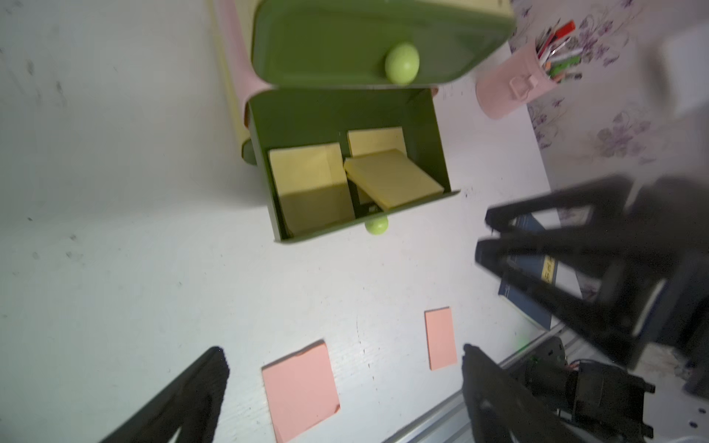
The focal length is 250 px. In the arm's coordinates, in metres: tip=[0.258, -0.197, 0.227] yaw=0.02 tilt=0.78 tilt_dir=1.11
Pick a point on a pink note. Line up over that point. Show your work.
Pink note: at (299, 379)
Going straight down, the gripper lands at: (272, 302)
Error right in the picture ≈ 0.035 m
Error up in the picture ≈ -0.082 m
Picture right, in the arm's axes = (cos(yaw), sin(yaw)) = (cos(0.02), sin(0.02)) = (1.000, 0.020)
Picture up, in the arm's axes = (-sin(yaw), cos(yaw)) = (-0.020, 1.000)
Move = error right × picture right + error up × picture up = 0.035 × (1.000, 0.020) + (-0.082) × (-0.020, 1.000) = (0.037, -0.081) m
Target = tip + move = (0.258, -0.197) + (0.037, -0.081) = (0.295, -0.278) m
Length of the move = √(0.037² + (-0.081)²) = 0.089 m
Lined up before moving (within 0.02 m)? 0.089 ≥ 0.02, so no
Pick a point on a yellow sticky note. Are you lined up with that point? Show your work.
Yellow sticky note: at (308, 172)
Going straight down, the gripper lands at: (272, 302)
Error right in the picture ≈ 0.018 m
Error up in the picture ≈ 0.125 m
Picture right, in the arm's axes = (cos(yaw), sin(yaw)) = (cos(0.02), sin(0.02)) = (1.000, 0.020)
Picture up, in the arm's axes = (-sin(yaw), cos(yaw)) = (-0.020, 1.000)
Move = error right × picture right + error up × picture up = 0.018 × (1.000, 0.020) + 0.125 × (-0.020, 1.000) = (0.015, 0.125) m
Target = tip + move = (0.258, -0.197) + (0.015, 0.125) = (0.273, -0.072) m
Length of the move = √(0.015² + 0.125²) = 0.126 m
Lined up (within 0.02 m)? 0.126 ≥ 0.02, so no
